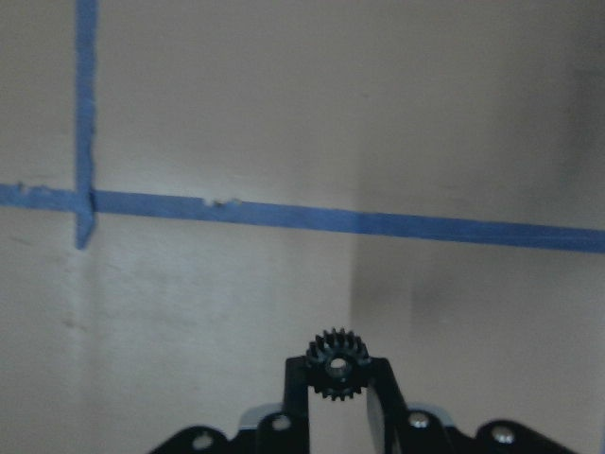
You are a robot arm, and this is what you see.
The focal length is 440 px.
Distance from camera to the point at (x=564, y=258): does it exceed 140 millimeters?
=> yes
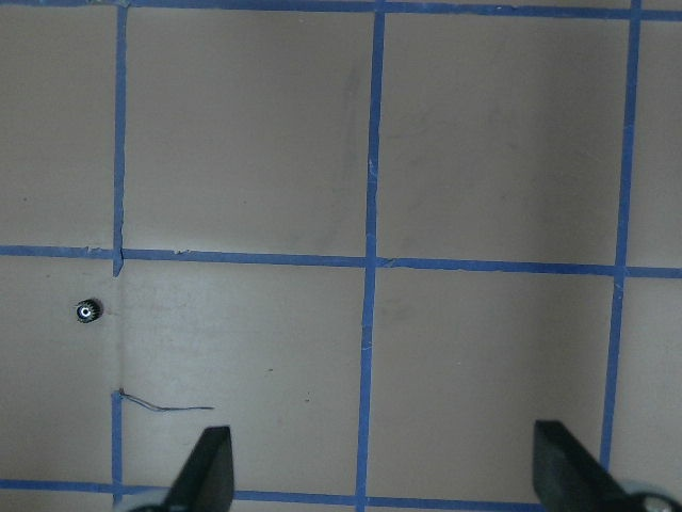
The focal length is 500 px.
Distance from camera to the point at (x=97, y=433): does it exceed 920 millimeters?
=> no
